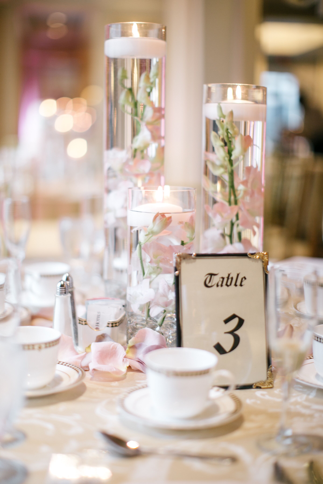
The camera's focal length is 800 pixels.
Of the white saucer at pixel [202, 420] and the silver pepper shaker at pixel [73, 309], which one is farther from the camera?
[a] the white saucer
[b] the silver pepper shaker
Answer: b
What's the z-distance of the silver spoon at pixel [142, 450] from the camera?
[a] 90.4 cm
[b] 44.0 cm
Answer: a
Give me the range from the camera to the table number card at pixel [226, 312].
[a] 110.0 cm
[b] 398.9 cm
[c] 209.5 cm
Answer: a
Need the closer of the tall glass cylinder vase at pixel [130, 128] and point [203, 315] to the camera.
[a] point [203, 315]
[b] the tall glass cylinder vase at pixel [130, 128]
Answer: a
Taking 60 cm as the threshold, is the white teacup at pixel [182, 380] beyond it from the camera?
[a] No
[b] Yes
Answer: b
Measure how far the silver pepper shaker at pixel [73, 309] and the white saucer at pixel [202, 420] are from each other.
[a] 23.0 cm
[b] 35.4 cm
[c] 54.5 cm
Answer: b
